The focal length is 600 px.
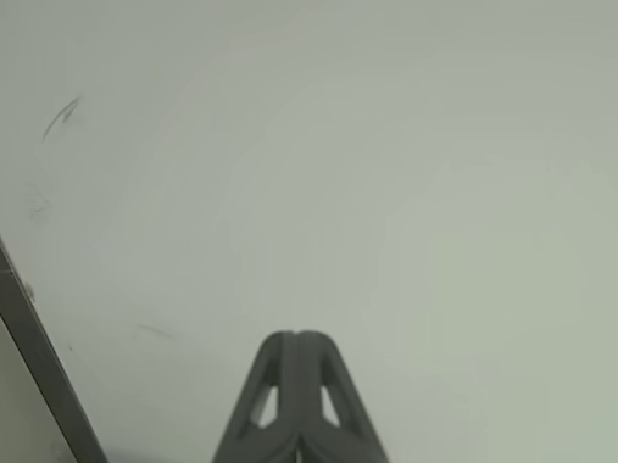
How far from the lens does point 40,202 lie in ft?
2.02

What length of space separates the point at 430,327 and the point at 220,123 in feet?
1.03

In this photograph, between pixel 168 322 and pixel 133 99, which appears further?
pixel 168 322

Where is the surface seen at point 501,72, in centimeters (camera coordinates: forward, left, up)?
(50.2, -16.1, 13.2)

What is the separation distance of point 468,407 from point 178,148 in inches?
17.79

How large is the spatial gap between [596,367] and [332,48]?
45.3cm

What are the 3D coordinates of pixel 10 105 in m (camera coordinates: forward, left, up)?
(0.562, 0.281, 0.119)

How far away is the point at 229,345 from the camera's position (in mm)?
694

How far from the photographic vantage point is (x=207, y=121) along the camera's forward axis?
55.2 centimetres

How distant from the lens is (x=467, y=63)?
1.643ft

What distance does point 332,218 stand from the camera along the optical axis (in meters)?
0.59

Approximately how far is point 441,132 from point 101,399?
0.55 meters

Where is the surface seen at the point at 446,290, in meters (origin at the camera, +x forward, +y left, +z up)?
(0.622, -0.145, -0.063)

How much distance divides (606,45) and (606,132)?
0.07 meters

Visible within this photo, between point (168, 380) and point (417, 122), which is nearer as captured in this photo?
point (417, 122)

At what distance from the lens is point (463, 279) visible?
613mm

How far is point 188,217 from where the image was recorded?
23.94 inches

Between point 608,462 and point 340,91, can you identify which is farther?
point 608,462

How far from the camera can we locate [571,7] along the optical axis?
0.47 metres

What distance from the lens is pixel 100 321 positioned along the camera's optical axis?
0.69m

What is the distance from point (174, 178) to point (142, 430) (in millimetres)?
393
